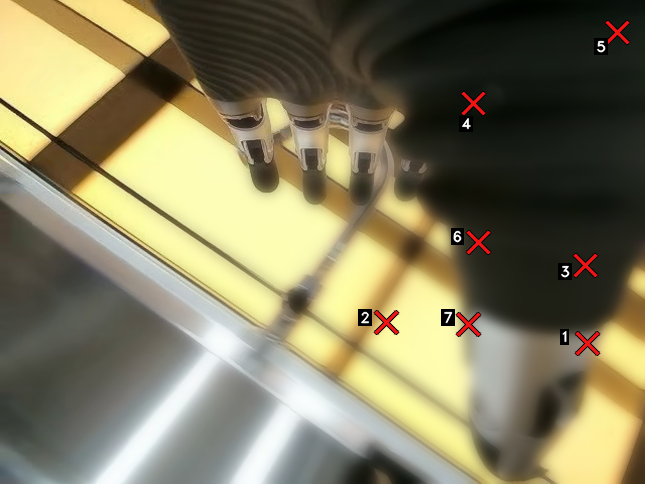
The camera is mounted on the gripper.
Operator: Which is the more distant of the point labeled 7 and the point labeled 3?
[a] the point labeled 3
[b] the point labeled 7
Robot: b
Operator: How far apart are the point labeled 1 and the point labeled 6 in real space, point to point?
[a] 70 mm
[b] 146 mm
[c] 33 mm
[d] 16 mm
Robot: c
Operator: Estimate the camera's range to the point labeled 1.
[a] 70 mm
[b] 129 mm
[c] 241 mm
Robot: a
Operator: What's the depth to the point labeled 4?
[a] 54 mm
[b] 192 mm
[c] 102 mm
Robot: a
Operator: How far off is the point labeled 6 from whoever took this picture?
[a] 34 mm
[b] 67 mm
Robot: b
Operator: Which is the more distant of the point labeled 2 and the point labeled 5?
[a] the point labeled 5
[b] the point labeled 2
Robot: b
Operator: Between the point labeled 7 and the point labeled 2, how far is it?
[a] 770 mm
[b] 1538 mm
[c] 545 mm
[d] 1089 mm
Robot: c
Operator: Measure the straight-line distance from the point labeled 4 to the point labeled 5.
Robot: 19 mm
